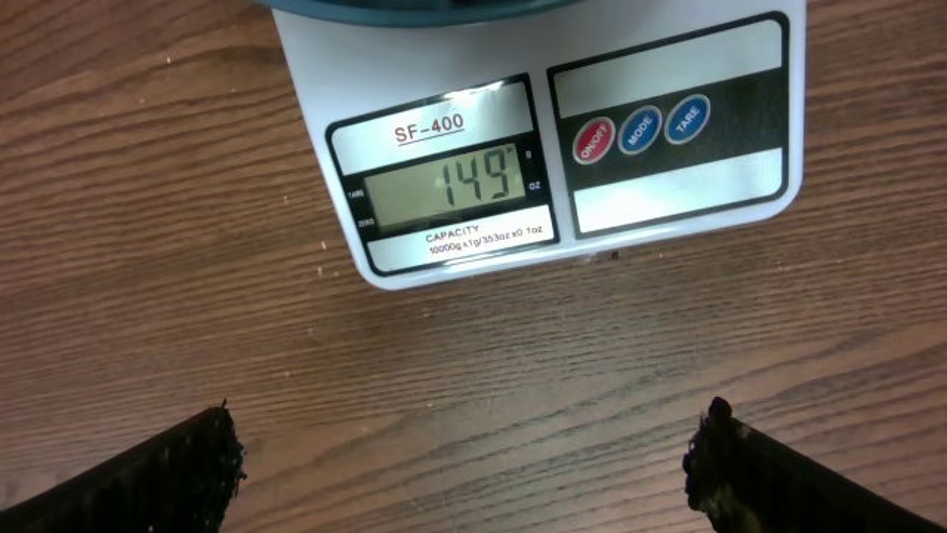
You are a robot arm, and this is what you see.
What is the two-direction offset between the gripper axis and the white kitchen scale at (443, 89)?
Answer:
You'd move 0.010 m left and 0.056 m up.
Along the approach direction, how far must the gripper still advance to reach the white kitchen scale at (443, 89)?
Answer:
Estimated 0.087 m.
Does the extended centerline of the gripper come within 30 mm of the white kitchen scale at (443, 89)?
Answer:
No
